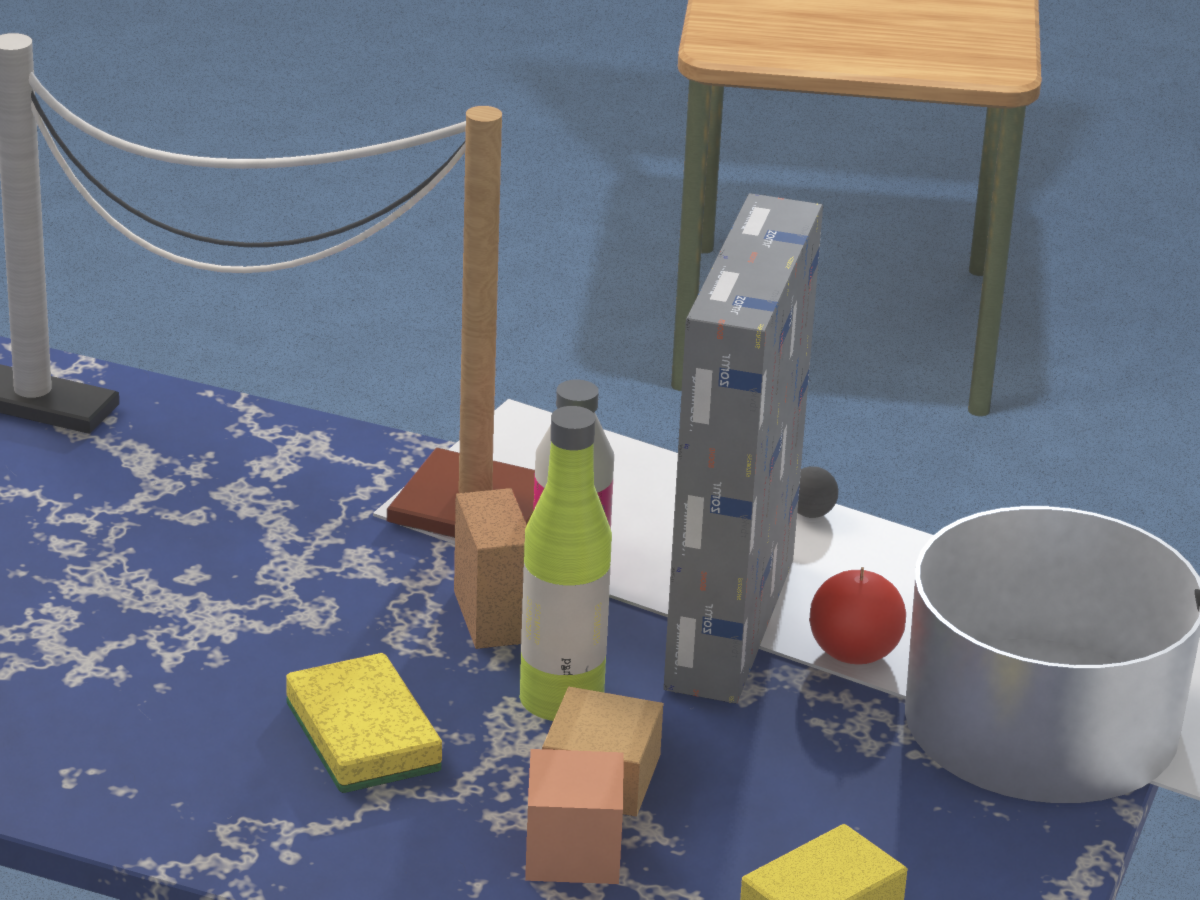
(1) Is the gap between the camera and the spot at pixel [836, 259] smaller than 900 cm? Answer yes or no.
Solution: yes
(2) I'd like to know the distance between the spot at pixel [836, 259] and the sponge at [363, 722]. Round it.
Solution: 234 cm
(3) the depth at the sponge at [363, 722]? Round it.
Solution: 222 cm
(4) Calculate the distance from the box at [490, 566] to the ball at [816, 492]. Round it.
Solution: 30 cm
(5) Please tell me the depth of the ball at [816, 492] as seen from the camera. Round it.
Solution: 249 cm
